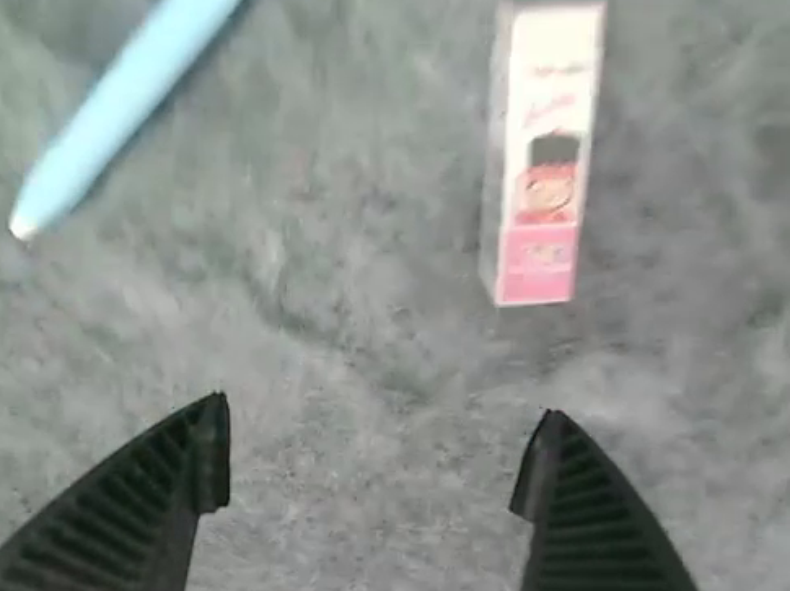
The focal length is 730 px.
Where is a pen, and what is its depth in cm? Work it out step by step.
Location: (150, 70)
Opposite edges: (126, 44), (178, 85)
Size in the image = √((178 - 126)² + (85 - 44)²) = 66 px
True size ≈ 1.2 cm
Distance from the camera = focal length × true size / size in the image = 730 × 1.2 / 66 = 13.3 cm
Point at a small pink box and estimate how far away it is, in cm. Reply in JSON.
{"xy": [544, 150], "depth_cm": 14.2}
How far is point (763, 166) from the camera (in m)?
0.157
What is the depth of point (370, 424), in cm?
18.6
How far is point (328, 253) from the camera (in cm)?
16.7
